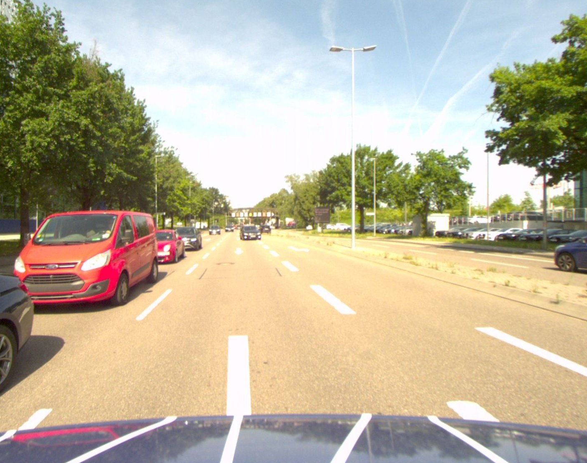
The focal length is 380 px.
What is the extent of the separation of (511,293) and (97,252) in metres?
7.89

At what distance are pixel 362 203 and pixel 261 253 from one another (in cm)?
4176

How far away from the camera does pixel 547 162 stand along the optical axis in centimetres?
2340

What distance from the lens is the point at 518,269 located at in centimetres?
1481

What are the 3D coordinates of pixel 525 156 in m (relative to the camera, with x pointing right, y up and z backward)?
(12.45, 4.13, -22.90)

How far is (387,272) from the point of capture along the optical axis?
12324 millimetres

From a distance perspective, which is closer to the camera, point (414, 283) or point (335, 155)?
point (414, 283)

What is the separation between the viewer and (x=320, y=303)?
785 centimetres

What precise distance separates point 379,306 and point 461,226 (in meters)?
66.1

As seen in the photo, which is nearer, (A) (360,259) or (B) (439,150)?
(A) (360,259)

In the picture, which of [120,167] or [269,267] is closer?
[269,267]

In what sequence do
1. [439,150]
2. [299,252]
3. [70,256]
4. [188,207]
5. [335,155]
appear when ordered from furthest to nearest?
[188,207], [335,155], [439,150], [299,252], [70,256]

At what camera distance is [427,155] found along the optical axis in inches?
1543

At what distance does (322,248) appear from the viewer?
23269 mm

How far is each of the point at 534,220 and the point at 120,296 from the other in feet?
192

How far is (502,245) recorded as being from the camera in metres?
28.1

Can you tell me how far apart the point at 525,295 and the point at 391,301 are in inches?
93.6

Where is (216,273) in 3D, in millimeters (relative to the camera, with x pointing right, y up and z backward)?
(-2764, -1458, -12908)

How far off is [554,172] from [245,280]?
871 inches

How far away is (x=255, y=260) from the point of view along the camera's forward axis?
17291 mm

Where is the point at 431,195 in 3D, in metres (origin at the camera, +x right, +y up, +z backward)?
(12.33, 3.33, -37.27)

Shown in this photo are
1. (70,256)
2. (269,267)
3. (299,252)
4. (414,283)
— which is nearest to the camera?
(70,256)

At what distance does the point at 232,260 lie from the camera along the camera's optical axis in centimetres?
1708
